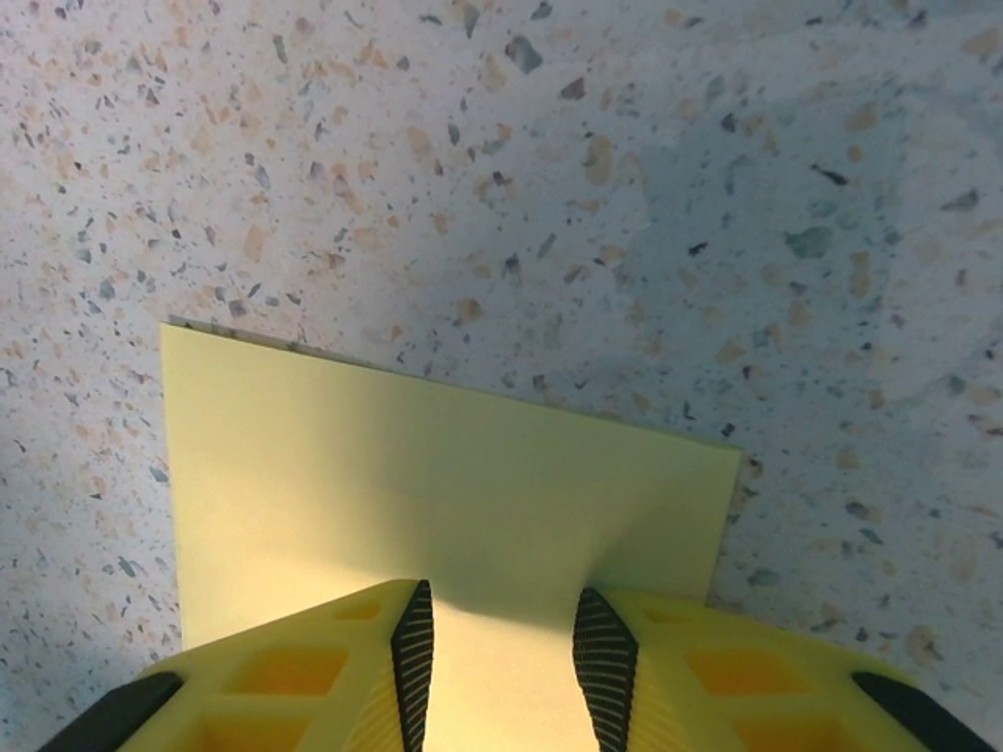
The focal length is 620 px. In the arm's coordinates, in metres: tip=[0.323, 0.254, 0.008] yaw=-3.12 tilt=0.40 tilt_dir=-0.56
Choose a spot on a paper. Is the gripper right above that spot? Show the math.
Paper: pixel (439, 462)
Where the gripper would land: (516, 603)
Gap right in the picture ≈ -0.012 m
Gap up in the picture ≈ 0.022 m
Picture right, in the arm's axes = (cos(yaw), sin(yaw)) = (cos(-3.12), sin(-3.12)) = (-1.000, -0.022)
Picture up, in the arm's axes = (-sin(yaw), cos(yaw)) = (0.022, -1.000)
Move = gap right * picture right + gap up * picture up = -0.012 * (-1.000, -0.022) + 0.022 * (0.022, -1.000) = (0.012, -0.022) m
Goal = tip + move = (0.323, 0.254) + (0.012, -0.022) = (0.335, 0.232) m
Length of the move = sqrt(0.012^2 + (-0.022)^2) = 0.025 m
Lined up (within 0.02 m)? 0.025 >= 0.02, so no
